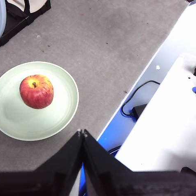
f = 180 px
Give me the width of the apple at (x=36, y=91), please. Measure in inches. 2.9 in
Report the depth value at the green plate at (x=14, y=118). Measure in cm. 42.6 cm
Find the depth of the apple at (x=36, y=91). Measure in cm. 39.4 cm
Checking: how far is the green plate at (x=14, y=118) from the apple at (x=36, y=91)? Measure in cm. 8.9 cm
